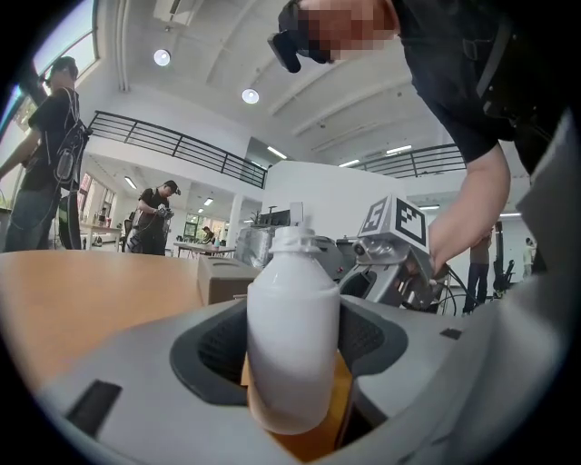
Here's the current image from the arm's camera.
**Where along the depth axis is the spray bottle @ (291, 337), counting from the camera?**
That's 0.12 m.

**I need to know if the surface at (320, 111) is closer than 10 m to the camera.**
yes

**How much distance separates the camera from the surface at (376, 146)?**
Roughly 7.23 m.

